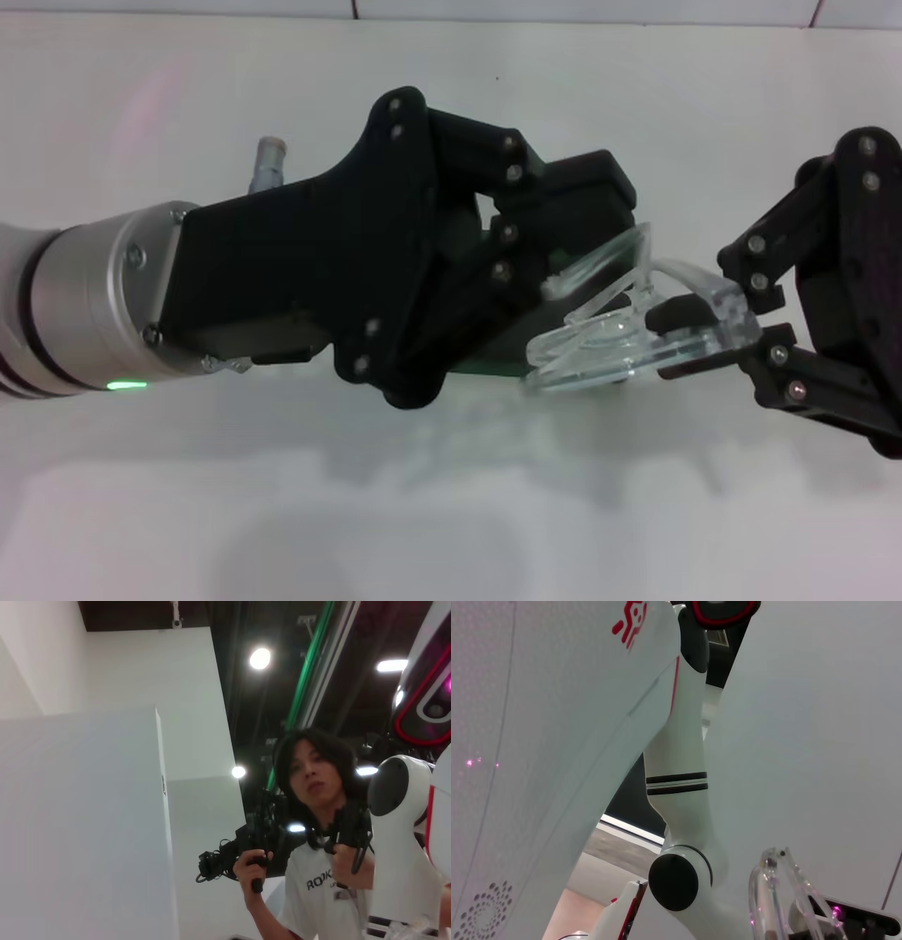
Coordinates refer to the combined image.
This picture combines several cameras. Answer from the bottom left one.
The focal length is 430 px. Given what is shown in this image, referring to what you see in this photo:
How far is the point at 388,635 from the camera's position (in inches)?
133.60

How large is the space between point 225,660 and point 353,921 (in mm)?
2906

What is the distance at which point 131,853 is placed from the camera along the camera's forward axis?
2.529 ft

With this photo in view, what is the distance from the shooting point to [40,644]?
1471 millimetres

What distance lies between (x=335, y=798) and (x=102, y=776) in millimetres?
568

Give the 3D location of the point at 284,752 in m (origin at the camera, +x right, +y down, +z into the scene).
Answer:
(0.167, -0.053, 1.127)

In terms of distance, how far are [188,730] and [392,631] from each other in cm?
220.4

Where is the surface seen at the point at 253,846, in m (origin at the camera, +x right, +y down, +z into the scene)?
(0.078, 0.174, 1.013)

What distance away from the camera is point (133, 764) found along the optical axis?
86.2cm

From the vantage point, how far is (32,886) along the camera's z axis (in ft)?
2.40

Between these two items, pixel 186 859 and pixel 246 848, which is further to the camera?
pixel 186 859

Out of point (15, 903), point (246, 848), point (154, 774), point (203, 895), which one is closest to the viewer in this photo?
point (15, 903)

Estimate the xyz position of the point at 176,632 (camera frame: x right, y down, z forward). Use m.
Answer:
(-0.247, -0.783, 2.411)

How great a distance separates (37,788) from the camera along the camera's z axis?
82.4cm

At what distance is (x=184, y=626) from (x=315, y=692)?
117.4 centimetres

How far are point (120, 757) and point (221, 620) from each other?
8.604ft

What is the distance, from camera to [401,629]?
3.39 m

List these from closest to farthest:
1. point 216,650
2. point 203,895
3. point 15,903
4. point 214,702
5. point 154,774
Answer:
point 15,903 → point 154,774 → point 203,895 → point 214,702 → point 216,650

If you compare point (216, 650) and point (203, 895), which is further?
point (216, 650)

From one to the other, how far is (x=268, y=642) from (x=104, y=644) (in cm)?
155.9

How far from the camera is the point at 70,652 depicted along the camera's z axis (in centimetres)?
190.5

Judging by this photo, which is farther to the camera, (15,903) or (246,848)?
(246,848)

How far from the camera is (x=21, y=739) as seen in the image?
0.88 metres
